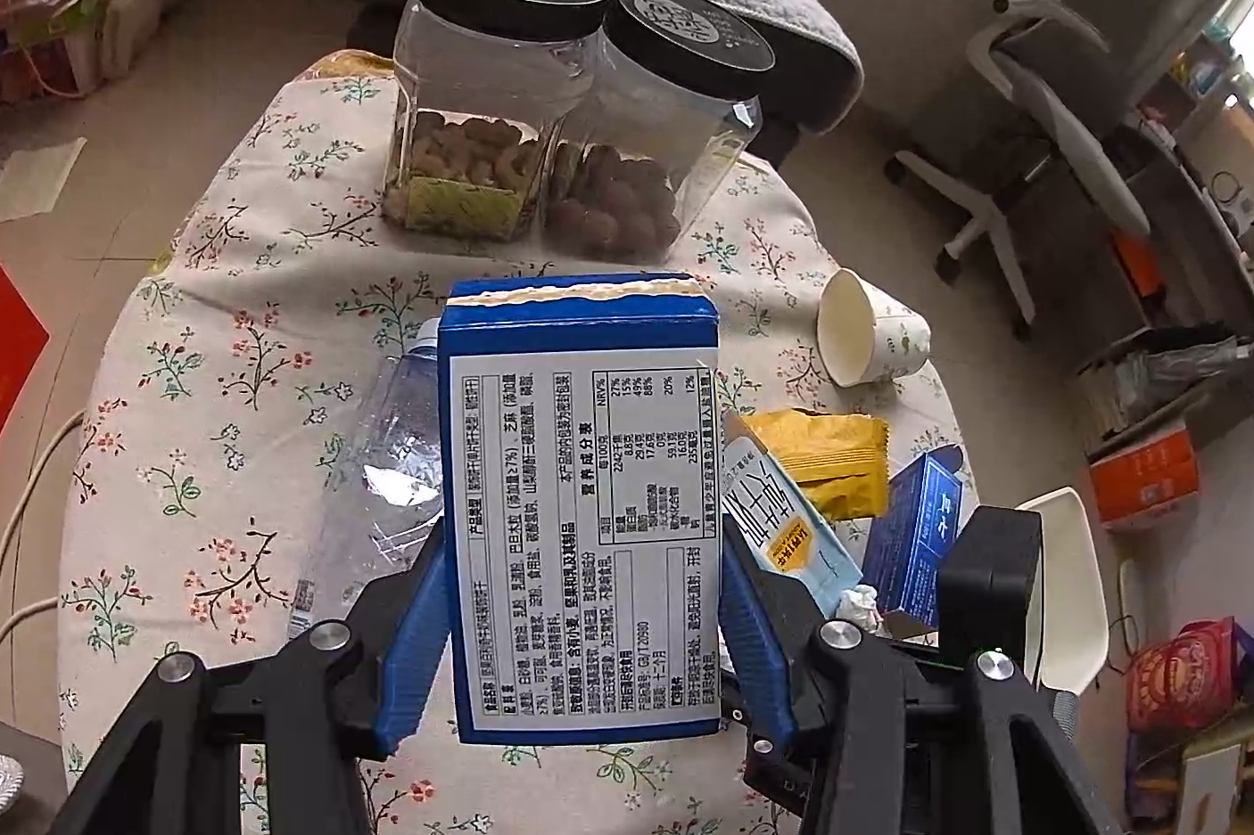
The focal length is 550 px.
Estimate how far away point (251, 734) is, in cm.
6.1
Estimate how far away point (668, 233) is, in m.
0.341
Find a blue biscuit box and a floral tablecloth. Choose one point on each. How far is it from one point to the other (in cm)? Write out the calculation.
Blue biscuit box: at (584, 508), depth ≈ 10.4 cm
Floral tablecloth: at (239, 429), depth ≈ 22.8 cm
Gap in the image plane ≈ 16.6 cm
Depth gap = 22.8 - 10.4 = 12.4 cm
Total distance = sqrt(gap in the image plane^2 + depth gap^2) = sqrt(16.6^2 + 12.4^2) = 20.7 cm
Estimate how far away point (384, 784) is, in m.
0.179
